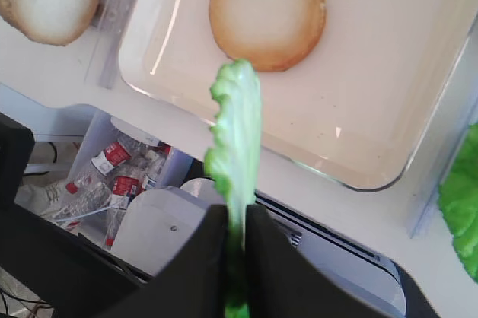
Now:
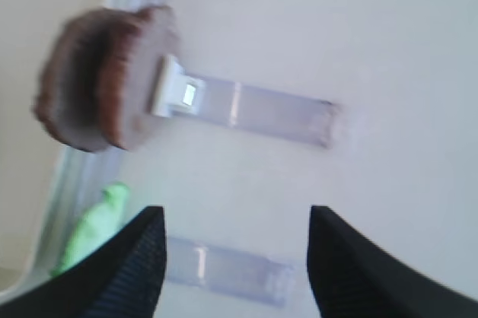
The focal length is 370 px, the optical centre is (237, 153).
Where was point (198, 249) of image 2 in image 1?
out of view
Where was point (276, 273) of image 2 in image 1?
out of view
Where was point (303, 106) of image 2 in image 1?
out of view
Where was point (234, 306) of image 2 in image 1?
out of view
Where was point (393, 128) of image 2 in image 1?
out of view
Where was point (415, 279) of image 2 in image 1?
on the gripper
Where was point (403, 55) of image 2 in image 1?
out of view
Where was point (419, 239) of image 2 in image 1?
out of view
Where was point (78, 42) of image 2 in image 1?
out of view
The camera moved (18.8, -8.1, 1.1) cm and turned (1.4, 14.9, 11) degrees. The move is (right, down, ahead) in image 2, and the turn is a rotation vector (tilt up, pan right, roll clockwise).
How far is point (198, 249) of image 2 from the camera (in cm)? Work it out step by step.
In image 1: out of view, so can't triangulate
Depth ≈ 28.2 cm
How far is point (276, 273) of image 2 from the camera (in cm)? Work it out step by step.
In image 1: out of view, so can't triangulate
Depth ≈ 27.9 cm
